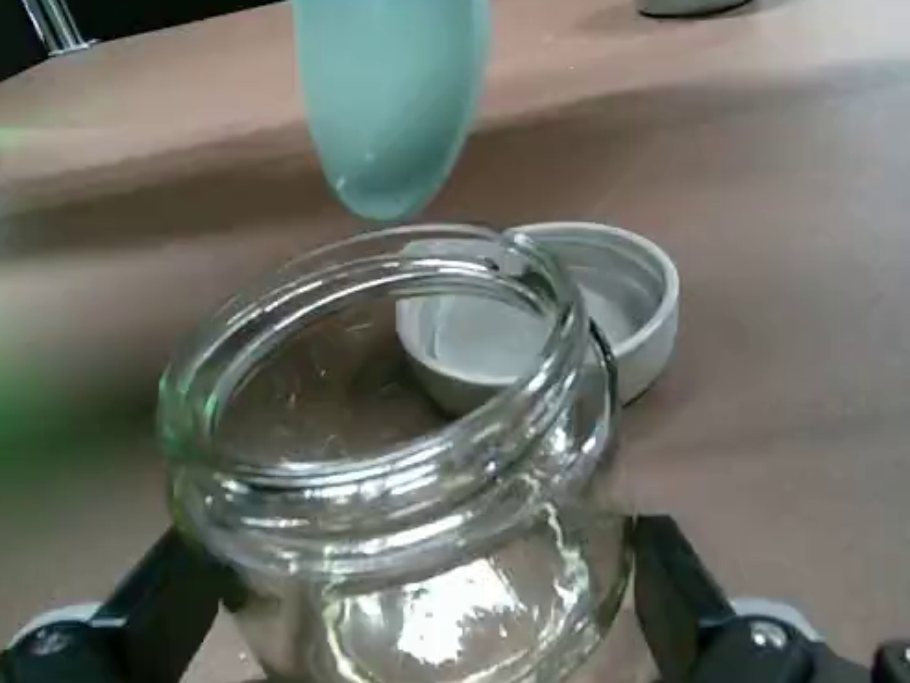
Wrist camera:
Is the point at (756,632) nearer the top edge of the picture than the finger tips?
no
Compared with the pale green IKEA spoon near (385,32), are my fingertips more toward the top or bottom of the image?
bottom
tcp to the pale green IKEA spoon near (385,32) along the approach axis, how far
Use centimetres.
7.4 cm
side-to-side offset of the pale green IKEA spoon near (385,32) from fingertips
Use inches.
0.7 in to the left
